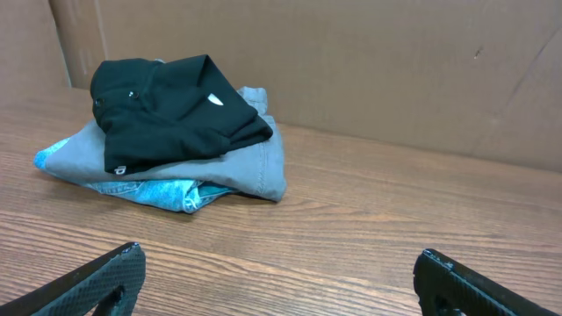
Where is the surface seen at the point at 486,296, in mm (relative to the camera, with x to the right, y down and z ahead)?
(46, 31, 64)

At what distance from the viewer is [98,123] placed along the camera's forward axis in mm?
333

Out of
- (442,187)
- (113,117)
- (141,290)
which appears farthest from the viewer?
(442,187)

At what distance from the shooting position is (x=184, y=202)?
321mm

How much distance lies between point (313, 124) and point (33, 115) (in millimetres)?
527

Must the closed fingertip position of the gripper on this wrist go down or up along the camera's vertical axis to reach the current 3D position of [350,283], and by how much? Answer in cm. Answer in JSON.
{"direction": "down", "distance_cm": 9.5}

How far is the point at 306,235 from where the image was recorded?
0.34 meters

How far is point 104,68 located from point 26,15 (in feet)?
1.11

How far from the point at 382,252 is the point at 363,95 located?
0.33 m

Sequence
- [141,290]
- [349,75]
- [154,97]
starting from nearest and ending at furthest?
[141,290] → [154,97] → [349,75]

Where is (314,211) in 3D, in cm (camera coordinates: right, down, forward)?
(4.4, 7.1, 38.3)

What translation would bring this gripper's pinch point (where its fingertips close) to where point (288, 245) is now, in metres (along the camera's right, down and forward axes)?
(0.008, 0.065, 0.232)

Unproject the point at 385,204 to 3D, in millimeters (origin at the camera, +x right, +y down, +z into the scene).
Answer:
(152, 67, 420)

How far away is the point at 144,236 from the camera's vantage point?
0.31 meters

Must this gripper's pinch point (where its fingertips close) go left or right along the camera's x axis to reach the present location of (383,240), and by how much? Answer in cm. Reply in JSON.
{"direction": "right", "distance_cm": 12.7}

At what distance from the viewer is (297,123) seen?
2.044 feet

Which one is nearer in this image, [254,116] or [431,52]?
[254,116]

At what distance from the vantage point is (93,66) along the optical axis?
0.63 m

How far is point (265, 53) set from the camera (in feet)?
1.79

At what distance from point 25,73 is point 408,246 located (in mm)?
743

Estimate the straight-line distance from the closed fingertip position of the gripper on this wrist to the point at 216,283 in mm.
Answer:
206

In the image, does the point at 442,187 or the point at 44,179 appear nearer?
the point at 44,179

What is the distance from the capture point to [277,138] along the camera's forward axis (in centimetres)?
43.9

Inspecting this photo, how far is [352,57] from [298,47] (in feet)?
0.34

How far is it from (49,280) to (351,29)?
533 millimetres

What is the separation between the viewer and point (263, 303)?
26.2 centimetres
